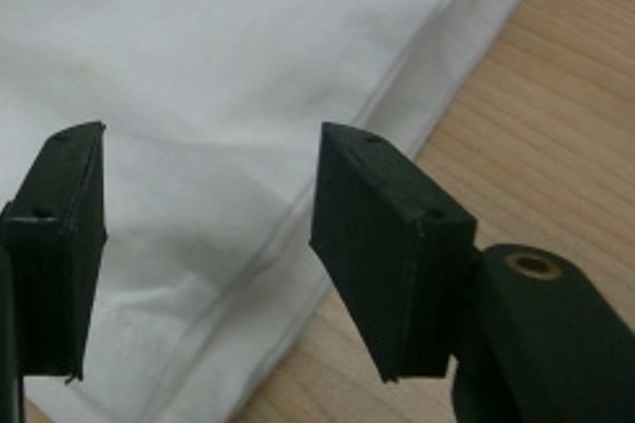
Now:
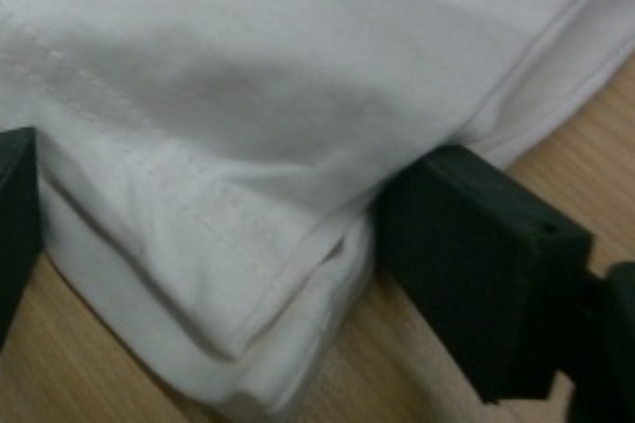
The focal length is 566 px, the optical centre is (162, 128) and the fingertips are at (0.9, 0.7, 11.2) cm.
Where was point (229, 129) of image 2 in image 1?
[114, 271]
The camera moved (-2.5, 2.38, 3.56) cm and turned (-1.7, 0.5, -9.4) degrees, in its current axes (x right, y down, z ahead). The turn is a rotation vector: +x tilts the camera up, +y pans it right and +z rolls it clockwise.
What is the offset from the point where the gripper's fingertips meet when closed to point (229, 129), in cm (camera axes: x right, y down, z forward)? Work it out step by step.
In image 1: (114, 271)
Lens distortion: small
Corrected for the turn = (114, 271) rotated by (1.7, -0.5, 9.4) degrees = (88, 243)
Disparity in x = 88 − 229 = -141 px
Pixels from centre = 88 − 162 = -74 px
Depth = (focal length × move right − pixels from centre × move ahead) / disparity = (566 × (-2.5) − (-74) × 3.56) / (-141) = (-1415 − (-263.44)) / (-141) = -1151.56 / (-141) = 8.2 cm
Right of the camera = (x − centre x) × depth / focal length = (229 − 162) × 8.2 / 566 = 1.0 cm
Down from the camera = (y − centre y) × depth / focal length = (129 − 128) × 8.2 / 566 = 0.0 cm
From the fingertips = (right, down, depth) − fingertips = (1.0, 0.0, 8.2) − (0.9, 0.7, 11.2) = (0.1, -0.7, -3.0) cm
Between the fingers? maybe
